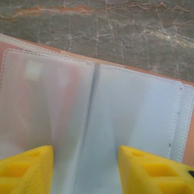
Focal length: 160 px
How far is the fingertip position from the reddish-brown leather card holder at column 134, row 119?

~34 millimeters.

